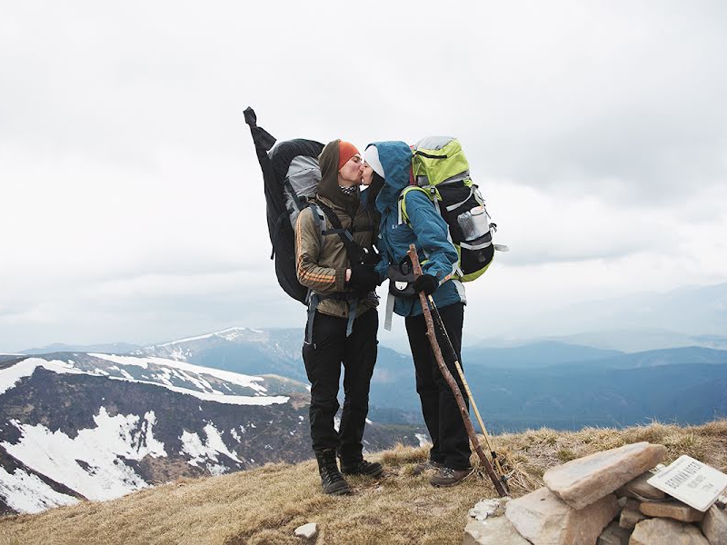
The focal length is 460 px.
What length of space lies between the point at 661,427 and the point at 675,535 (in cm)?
584

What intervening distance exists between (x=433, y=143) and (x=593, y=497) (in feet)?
15.4

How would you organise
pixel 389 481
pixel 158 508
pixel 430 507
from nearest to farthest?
pixel 430 507
pixel 389 481
pixel 158 508

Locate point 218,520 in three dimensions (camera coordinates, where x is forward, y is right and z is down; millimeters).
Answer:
(7332, -2314, 3950)

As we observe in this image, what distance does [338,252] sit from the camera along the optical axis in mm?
6676

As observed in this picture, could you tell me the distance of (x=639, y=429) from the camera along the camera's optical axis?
8.99m

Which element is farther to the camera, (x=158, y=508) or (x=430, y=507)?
(x=158, y=508)

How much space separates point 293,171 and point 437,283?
9.56 feet

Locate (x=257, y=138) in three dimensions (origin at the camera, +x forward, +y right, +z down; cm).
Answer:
(741, -171, -217)

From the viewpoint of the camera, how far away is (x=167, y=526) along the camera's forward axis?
801cm

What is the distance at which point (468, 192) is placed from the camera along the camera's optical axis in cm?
648

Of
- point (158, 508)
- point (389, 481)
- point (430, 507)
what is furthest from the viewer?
point (158, 508)

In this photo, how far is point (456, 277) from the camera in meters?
6.62

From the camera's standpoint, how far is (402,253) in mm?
6573

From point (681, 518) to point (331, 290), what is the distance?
4.45 metres

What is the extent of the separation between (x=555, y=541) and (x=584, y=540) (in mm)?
327

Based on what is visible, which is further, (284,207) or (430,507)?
(284,207)

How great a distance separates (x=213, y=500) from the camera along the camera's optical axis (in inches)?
365

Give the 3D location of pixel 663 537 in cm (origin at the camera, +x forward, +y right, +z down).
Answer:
(373, 246, 217)

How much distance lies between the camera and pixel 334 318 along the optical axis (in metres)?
6.82

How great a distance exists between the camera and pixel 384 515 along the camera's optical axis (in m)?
5.87

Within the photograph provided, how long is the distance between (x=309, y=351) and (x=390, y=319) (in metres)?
1.39

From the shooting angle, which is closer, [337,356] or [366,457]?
[337,356]
